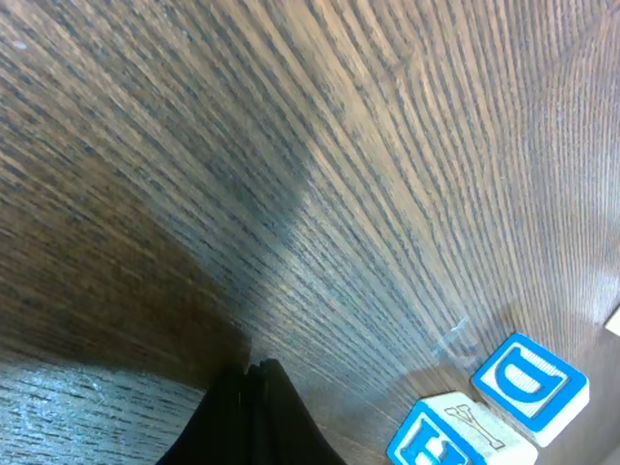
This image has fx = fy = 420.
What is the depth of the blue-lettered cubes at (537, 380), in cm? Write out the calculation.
Actual size: about 3.0 cm
Opposite edges: (507, 413), (558, 358)
Size in pixels = sqrt((558 - 507)^2 + (413 - 358)^2) = 75 px
Depth = focal length * actual size / size in pixels = 420 * 3.0 / 75 = 16.8 cm
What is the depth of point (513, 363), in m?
0.172
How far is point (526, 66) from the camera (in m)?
0.097
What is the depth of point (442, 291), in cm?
12.9
